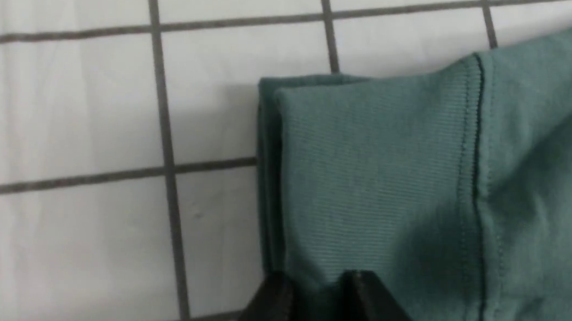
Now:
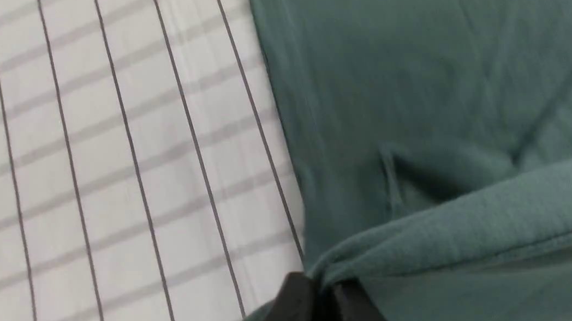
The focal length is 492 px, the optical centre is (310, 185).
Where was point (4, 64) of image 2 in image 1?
out of view
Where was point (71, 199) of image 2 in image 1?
out of view
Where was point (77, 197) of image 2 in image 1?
out of view
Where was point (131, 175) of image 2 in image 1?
out of view
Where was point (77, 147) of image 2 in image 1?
out of view
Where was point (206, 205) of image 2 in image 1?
out of view
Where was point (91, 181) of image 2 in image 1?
out of view
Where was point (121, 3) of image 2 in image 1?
out of view
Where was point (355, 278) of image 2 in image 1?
on the gripper
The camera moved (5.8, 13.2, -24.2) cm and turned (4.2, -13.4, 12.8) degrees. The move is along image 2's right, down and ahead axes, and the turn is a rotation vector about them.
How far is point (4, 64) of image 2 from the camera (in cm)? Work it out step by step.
Match in image 1: out of view, so can't triangulate
Depth ~ 40.6 cm
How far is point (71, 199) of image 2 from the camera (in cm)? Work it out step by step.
Match in image 1: out of view, so can't triangulate
Depth ~ 36.6 cm
